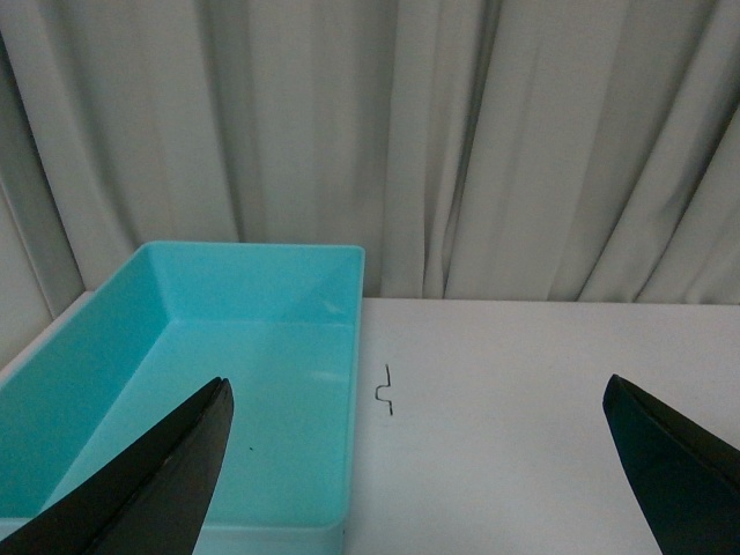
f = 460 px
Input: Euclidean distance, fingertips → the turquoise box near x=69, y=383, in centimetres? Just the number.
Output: 38.3
